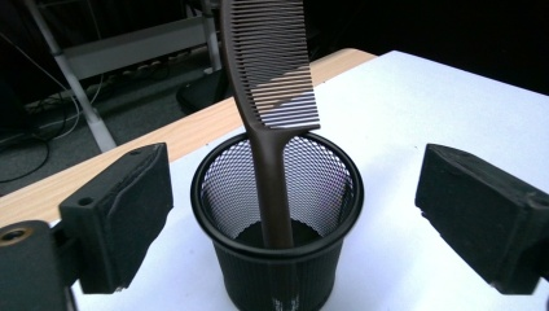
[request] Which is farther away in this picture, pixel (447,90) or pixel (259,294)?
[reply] Pixel (447,90), it's more distant.
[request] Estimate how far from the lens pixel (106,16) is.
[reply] I'd estimate 1494 millimeters.
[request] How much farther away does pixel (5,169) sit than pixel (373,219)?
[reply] Pixel (5,169) is 1005 millimeters farther back.
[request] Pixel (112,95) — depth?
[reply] Somewhere near 1674 millimeters.
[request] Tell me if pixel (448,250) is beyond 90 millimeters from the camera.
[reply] Yep.
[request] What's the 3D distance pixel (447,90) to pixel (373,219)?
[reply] About 272 millimeters apart.
